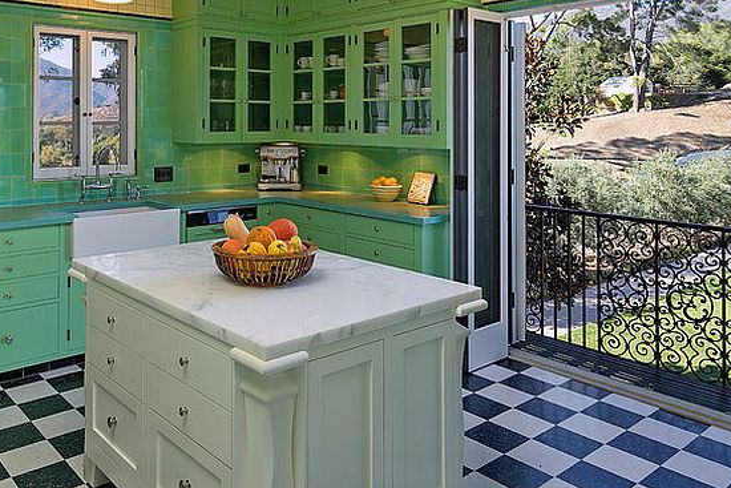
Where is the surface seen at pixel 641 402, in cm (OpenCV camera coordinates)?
(140, 83, 391)

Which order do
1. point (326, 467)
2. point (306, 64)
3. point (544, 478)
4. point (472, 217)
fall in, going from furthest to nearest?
point (306, 64), point (472, 217), point (544, 478), point (326, 467)

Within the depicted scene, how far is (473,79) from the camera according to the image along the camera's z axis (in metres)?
4.29

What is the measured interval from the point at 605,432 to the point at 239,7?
357cm

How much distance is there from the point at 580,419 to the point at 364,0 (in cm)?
283

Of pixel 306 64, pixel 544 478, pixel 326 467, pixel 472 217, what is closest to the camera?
pixel 326 467

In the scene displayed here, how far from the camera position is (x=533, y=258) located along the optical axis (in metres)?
5.29

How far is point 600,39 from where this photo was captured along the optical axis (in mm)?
5619

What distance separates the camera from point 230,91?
5030 mm

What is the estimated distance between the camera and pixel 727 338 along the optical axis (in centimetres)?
442

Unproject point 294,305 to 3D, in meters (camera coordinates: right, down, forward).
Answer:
(-0.21, 0.18, 2.05)

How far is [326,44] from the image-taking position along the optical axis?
16.4ft

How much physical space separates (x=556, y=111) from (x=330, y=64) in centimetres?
194

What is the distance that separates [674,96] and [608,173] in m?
0.68

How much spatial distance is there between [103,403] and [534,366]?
2742 millimetres

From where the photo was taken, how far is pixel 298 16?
5149 millimetres

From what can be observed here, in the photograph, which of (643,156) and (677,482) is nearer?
(677,482)

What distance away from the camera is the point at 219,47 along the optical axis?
492cm

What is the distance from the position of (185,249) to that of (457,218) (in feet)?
6.30

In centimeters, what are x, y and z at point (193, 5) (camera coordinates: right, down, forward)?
(-118, -162, 474)

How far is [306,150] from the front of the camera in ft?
18.3

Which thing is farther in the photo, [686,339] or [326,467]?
[686,339]

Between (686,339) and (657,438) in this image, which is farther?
(686,339)
